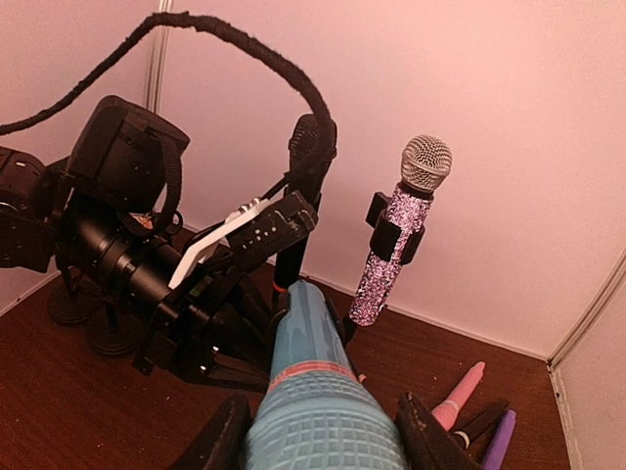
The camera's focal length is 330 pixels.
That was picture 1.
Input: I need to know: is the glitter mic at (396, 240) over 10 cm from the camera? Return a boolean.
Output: True
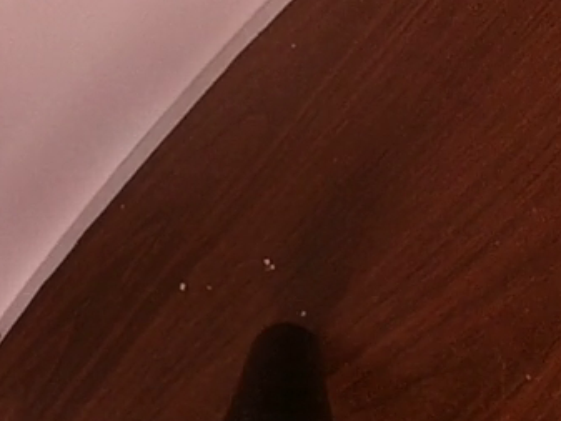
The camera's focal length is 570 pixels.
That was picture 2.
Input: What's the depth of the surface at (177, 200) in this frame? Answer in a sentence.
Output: I'd say 35.0 cm.
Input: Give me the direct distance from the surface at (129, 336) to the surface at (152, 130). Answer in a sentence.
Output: It comes to 14.6 cm.
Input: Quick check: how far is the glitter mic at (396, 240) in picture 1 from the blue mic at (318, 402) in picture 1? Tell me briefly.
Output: roughly 26.8 cm
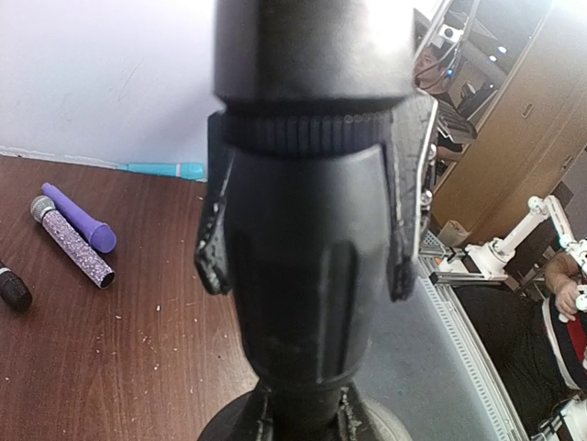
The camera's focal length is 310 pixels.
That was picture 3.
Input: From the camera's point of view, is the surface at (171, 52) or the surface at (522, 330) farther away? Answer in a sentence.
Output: My answer is the surface at (522, 330).
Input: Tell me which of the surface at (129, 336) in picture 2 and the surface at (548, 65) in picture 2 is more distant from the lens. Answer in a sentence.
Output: The surface at (129, 336) in picture 2 is the farther one.
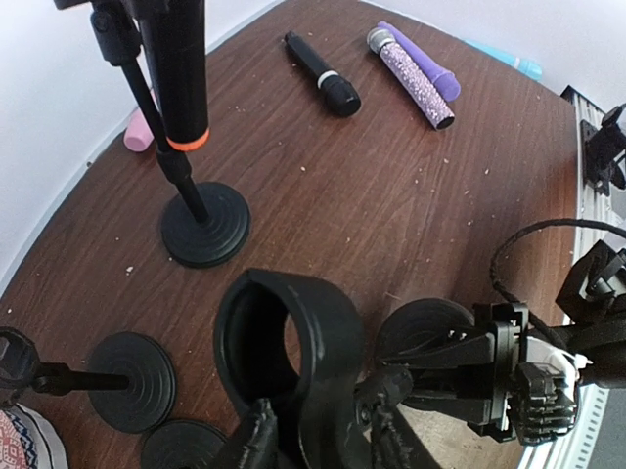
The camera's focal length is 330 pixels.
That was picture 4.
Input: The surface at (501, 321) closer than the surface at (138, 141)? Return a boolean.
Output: True
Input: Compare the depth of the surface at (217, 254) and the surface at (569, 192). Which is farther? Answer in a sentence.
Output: The surface at (569, 192) is further away.
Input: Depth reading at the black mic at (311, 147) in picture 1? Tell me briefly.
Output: Around 31.1 cm.
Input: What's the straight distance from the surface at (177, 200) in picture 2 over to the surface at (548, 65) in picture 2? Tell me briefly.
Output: About 23.0 cm apart.
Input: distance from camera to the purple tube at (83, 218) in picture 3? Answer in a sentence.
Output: It's about 46.2 cm away.
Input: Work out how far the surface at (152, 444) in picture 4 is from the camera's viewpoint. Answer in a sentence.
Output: It's about 26.2 cm away.
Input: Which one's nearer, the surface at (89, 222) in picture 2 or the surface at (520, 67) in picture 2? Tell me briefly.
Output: The surface at (520, 67) in picture 2, it seems.
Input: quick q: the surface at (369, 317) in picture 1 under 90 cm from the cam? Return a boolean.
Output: True
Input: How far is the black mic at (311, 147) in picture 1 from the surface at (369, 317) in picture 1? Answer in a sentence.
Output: It comes to 21.4 cm.
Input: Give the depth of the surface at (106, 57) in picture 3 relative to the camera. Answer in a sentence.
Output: Its depth is about 51.4 cm.
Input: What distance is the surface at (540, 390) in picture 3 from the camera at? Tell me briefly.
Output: Approximately 65.5 cm.
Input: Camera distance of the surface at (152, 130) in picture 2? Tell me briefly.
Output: Looks like 38.9 cm.
